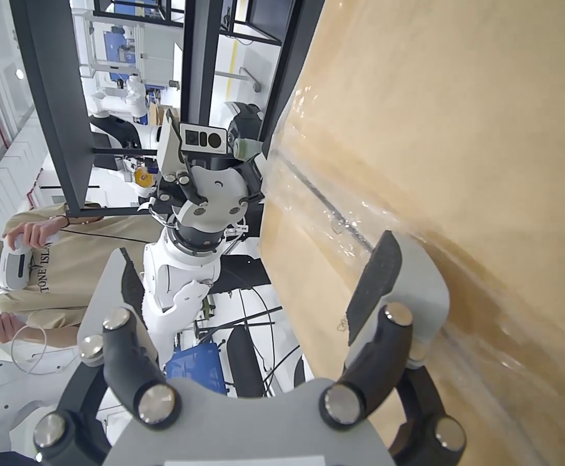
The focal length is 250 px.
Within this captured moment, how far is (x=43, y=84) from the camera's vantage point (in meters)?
0.399

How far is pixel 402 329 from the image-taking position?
2.77 inches

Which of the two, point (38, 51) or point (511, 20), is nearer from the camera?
point (511, 20)

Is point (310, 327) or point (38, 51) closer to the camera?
point (310, 327)

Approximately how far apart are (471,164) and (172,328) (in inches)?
16.34

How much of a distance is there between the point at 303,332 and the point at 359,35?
0.662 feet

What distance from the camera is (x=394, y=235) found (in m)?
0.091

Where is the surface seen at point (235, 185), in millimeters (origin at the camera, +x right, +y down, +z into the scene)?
(-48, -45, 246)

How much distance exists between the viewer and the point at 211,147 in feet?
0.976

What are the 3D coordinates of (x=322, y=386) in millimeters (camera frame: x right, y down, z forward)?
(10, 38, 63)

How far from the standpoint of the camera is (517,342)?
0.249 ft

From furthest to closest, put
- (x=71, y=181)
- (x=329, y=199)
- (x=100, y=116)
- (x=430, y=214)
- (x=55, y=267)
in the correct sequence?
(x=100, y=116), (x=55, y=267), (x=71, y=181), (x=329, y=199), (x=430, y=214)

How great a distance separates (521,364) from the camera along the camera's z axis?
76 millimetres

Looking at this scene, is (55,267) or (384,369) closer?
(384,369)

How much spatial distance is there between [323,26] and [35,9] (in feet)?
1.909

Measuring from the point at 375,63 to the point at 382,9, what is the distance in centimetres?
3.1

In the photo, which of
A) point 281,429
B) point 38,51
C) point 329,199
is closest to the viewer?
point 281,429

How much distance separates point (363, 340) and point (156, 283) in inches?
12.02

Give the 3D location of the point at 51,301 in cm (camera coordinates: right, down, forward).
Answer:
(-69.7, 21.4, 68.7)

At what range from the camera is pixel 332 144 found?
0.156 m

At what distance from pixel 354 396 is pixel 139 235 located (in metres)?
0.872

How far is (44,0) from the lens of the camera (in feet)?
1.250

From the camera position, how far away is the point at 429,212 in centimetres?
10.4
